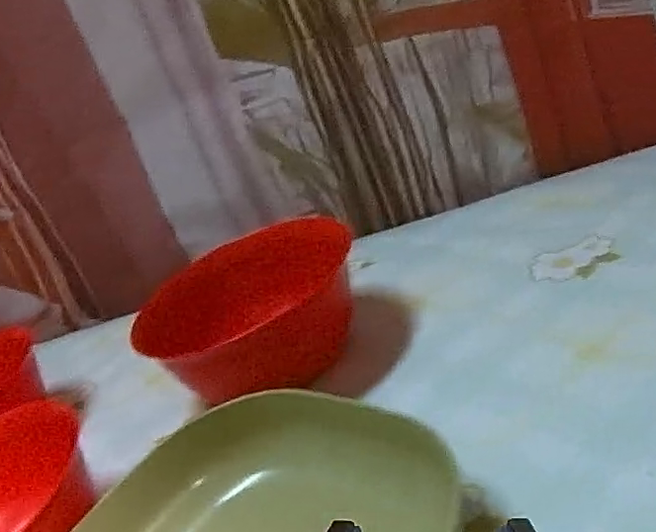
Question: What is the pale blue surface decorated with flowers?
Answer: It is a table covered with a floral tablecloth.

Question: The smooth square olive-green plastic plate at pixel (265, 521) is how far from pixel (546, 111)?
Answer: around 35.0 cm

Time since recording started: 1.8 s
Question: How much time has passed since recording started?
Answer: 1.8 s

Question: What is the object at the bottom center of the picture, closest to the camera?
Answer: It is a shallow olive-green dish.

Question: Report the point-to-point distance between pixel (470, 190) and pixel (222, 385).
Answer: around 27.2 cm

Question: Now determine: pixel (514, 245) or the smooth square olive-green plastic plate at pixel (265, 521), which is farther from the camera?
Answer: pixel (514, 245)

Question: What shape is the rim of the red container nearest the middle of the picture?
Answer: Round

